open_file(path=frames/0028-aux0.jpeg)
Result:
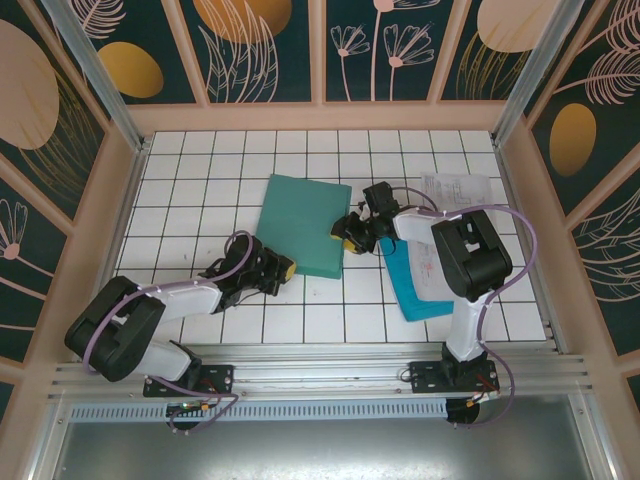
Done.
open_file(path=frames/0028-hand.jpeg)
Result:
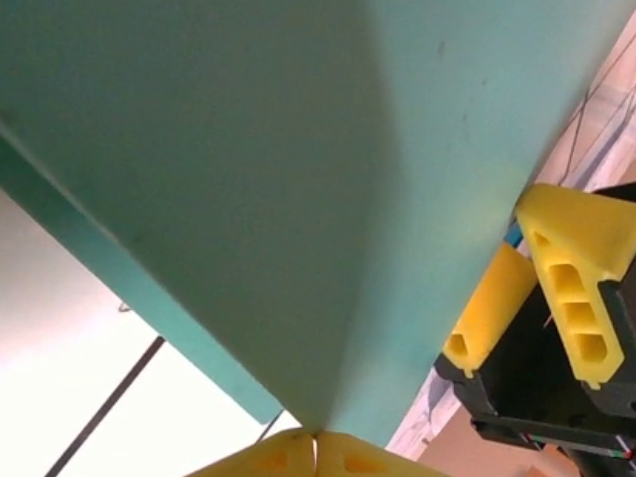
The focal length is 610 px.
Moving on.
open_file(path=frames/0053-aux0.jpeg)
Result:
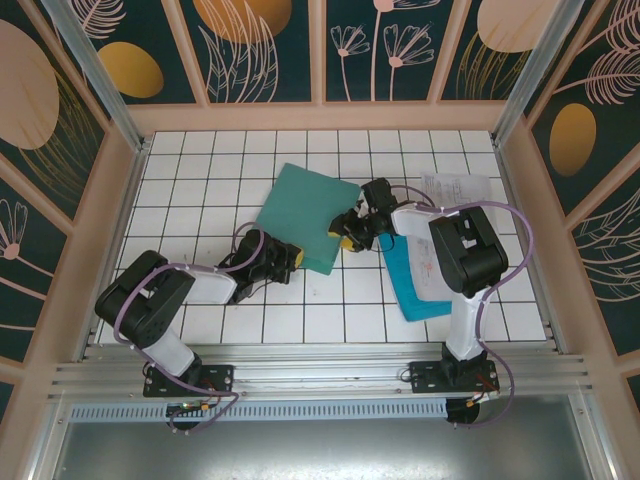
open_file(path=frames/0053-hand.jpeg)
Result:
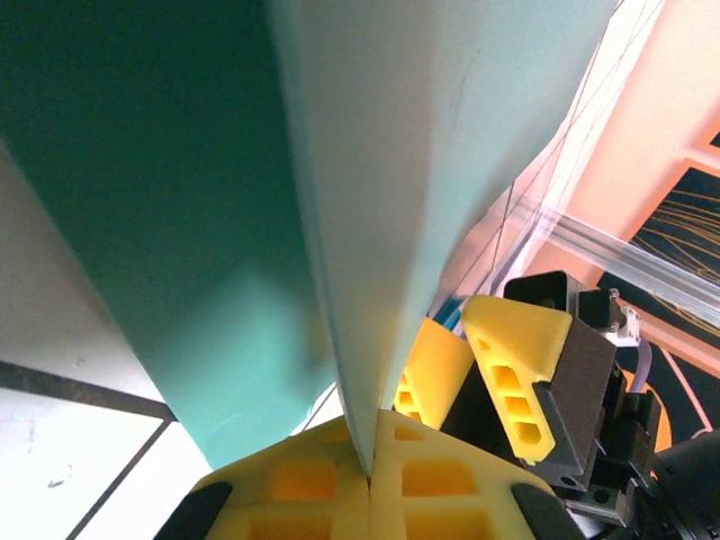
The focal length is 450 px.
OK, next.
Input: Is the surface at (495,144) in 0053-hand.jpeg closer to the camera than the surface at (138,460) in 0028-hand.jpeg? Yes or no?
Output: no
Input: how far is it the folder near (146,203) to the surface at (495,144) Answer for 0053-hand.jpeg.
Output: approx. 17.5 cm
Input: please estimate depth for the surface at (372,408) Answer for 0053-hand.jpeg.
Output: approx. 8.2 cm
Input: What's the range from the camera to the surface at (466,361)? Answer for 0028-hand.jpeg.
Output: approx. 24.1 cm
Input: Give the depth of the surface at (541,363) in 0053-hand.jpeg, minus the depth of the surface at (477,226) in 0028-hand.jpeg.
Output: -3.6 cm
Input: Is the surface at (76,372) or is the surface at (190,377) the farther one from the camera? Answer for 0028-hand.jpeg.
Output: the surface at (190,377)
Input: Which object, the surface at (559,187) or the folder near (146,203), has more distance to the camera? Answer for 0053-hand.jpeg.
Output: the surface at (559,187)
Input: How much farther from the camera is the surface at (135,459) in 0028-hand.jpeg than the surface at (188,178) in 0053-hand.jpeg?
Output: 8.2 cm
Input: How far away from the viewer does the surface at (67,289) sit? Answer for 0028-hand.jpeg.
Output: approx. 10.1 cm
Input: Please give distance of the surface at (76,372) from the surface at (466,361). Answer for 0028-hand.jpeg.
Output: approx. 16.5 cm
